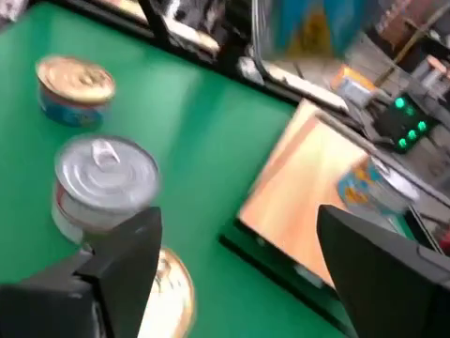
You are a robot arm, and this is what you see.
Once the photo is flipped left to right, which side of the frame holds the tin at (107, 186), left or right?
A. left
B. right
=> B
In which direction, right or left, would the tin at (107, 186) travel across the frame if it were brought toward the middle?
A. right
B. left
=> A
